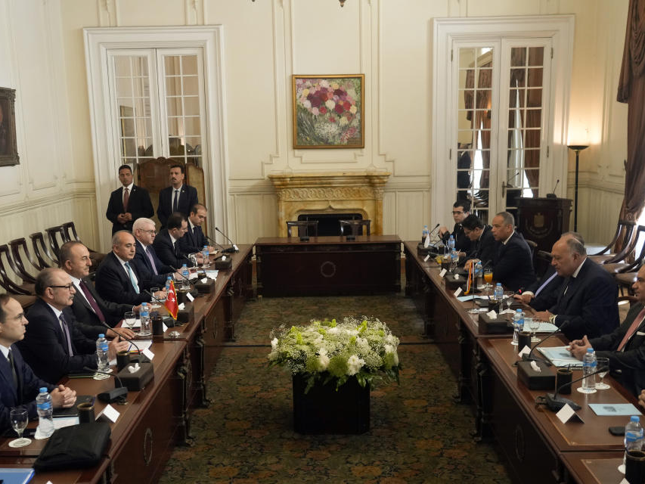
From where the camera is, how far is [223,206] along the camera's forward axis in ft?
34.0

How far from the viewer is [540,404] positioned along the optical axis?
10.9ft

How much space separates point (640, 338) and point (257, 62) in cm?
755

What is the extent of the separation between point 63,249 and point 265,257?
3.98 meters

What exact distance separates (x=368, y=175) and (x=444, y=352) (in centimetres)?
439

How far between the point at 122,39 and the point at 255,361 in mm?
6071

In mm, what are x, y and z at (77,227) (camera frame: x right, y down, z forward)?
(-3850, -232, 10246)

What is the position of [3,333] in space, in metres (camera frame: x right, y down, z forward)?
(-1.60, 0.46, 3.26)

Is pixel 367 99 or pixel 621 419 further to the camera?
pixel 367 99

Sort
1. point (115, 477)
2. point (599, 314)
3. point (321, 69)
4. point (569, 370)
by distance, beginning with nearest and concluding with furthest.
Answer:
point (115, 477) → point (569, 370) → point (599, 314) → point (321, 69)

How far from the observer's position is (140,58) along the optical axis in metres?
10.0

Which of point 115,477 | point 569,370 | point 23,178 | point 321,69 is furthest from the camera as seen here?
point 321,69

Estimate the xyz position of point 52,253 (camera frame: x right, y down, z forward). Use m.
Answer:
(-3.62, 0.16, 8.73)

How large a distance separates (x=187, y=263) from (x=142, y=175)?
10.7 feet

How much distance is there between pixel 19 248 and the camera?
8246 mm

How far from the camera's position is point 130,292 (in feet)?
19.0

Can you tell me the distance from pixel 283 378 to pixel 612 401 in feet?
10.1

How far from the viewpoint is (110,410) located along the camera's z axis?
10.7 feet

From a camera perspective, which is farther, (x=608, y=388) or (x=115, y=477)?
(x=608, y=388)

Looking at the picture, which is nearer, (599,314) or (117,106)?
(599,314)

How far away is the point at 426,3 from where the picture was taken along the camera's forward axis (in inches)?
388

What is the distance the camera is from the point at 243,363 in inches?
244

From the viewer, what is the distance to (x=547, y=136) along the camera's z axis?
10.2m
